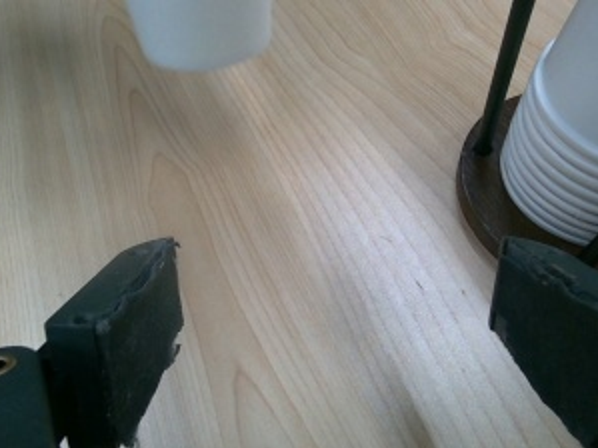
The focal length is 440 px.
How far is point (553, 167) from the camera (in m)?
0.148
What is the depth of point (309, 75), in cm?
24.9
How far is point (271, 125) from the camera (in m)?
0.233
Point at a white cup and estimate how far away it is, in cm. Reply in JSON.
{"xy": [197, 35], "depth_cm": 15.9}
